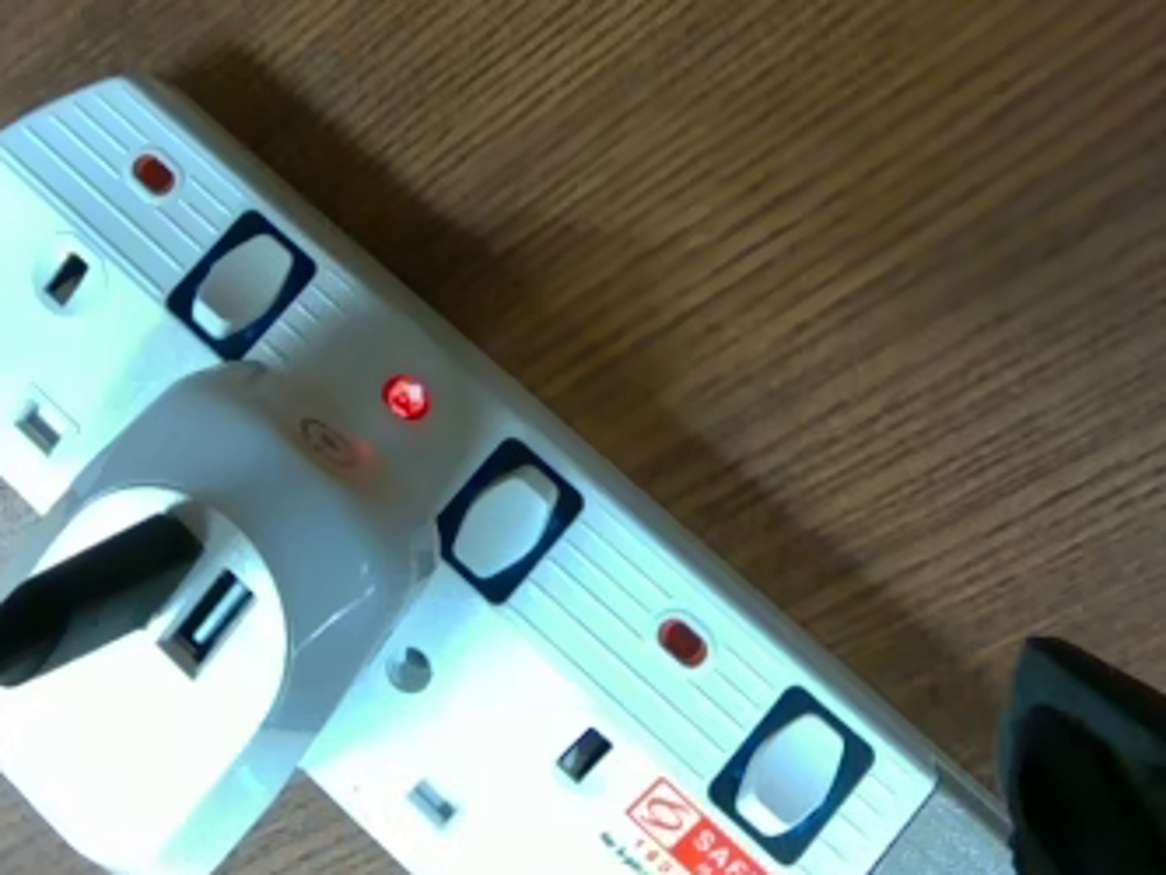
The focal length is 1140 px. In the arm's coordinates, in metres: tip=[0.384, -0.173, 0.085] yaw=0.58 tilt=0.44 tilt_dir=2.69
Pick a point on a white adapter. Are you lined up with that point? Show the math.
White adapter: at (204, 628)
Spot straight below the gripper: (576, 484)
Offset right in the picture ≈ -0.040 m
Offset up in the picture ≈ -0.012 m
Picture right, in the arm's axes = (cos(yaw), sin(yaw)) = (cos(0.58), sin(0.58)) = (0.836, 0.548)
Picture up, in the arm's axes = (-sin(yaw), cos(yaw)) = (-0.548, 0.836)
Move = offset right · picture right + offset up · picture up = -0.040 · (0.836, 0.548) + (-0.012) · (-0.548, 0.836) = (-0.027, -0.032) m
New position = tip + move = (0.384, -0.173) + (-0.027, -0.032) = (0.357, -0.205) m
Length of the move = √((-0.027)² + (-0.032)²) = 0.042 m
Lined up (within 0.02 m)? 0.042 ≥ 0.02, so no
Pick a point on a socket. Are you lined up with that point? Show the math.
Socket: at (537, 663)
Spot straight below the gripper: (576, 484)
Offset right in the picture ≈ -0.005 m
Offset up in the picture ≈ -0.026 m
Picture right, in the arm's axes = (cos(yaw), sin(yaw)) = (cos(0.58), sin(0.58)) = (0.836, 0.548)
Picture up, in the arm's axes = (-sin(yaw), cos(yaw)) = (-0.548, 0.836)
Move = offset right · picture right + offset up · picture up = -0.005 · (0.836, 0.548) + (-0.026) · (-0.548, 0.836) = (0.010, -0.024) m
New position = tip + move = (0.384, -0.173) + (0.010, -0.024) = (0.394, -0.197) m
Length of the move = √(0.010² + (-0.024)²) = 0.026 m
Lined up (within 0.02 m)? 0.026 ≥ 0.02, so no
